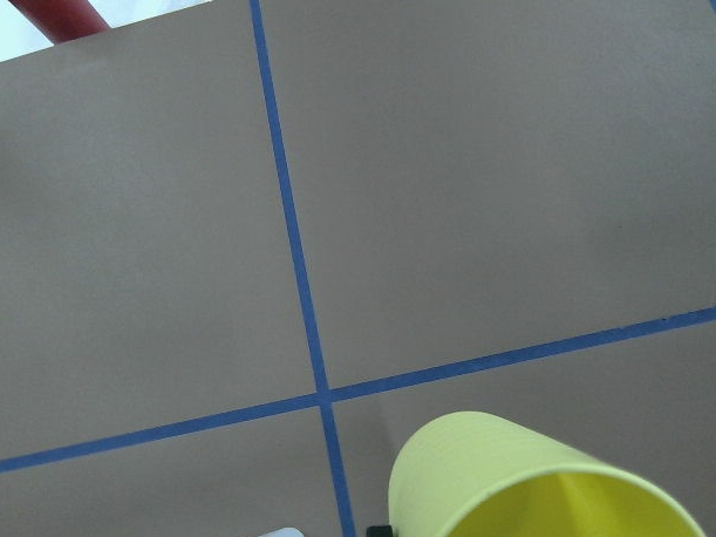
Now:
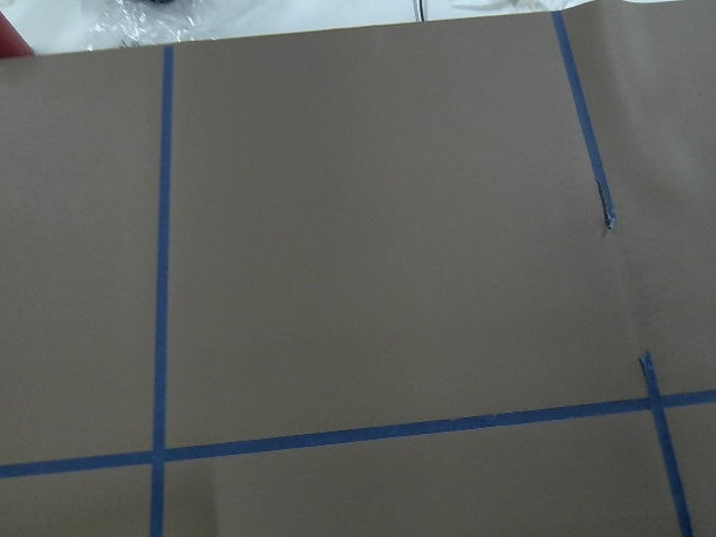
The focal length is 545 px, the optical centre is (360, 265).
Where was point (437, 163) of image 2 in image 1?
[558, 63]
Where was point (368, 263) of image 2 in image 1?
[502, 178]
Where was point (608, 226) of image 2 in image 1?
out of view
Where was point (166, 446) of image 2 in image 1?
[330, 386]
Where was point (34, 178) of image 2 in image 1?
[147, 147]
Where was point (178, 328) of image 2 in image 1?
[319, 273]
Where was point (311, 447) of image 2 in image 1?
[476, 372]
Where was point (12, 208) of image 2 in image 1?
[132, 179]
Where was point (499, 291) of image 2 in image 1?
[651, 187]
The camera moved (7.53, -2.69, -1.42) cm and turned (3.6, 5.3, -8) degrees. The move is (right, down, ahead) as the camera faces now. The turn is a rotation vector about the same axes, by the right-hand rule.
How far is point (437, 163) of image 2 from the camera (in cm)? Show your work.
Match in image 1: (558, 63)
Lens distortion: small
With the camera's turn undone = (558, 63) rotated by (-3.6, -5.3, 8) degrees = (522, 131)
Parallax in x = 522 - 437 = 85 px
Pixels from centre = 522 - 360 = 162 px
Depth = (focal length * move right - pixels from centre * move ahead) / parallax = (545 * 7.53 - 162 * (-1.42)) / 85 = (4103.85 - (-230.04)) / 85 = 4333.89 / 85 = 51.0 cm
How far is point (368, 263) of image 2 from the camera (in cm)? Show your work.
Match in image 1: (502, 178)
Lens distortion: small
With the camera's turn undone = (502, 178) rotated by (-3.6, -5.3, 8) degrees = (457, 231)
Parallax in x = 457 - 368 = 89 px
Pixels from centre = 457 - 360 = 97 px
Depth = (focal length * move right - pixels from centre * move ahead) / parallax = (545 * 7.53 - 97 * (-1.42)) / 89 = (4103.85 - (-137.74)) / 89 = 4241.59 / 89 = 47.7 cm
